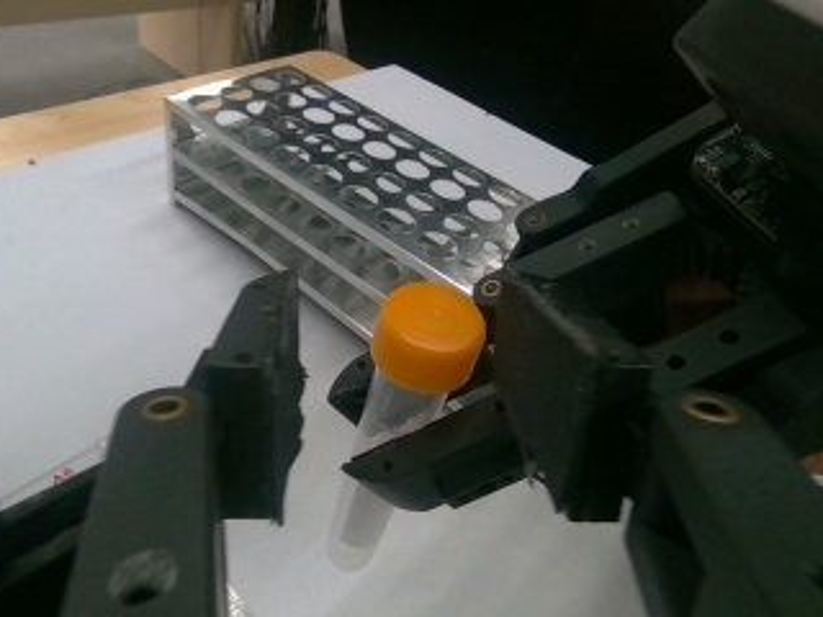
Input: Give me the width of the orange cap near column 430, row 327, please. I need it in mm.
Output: 19 mm
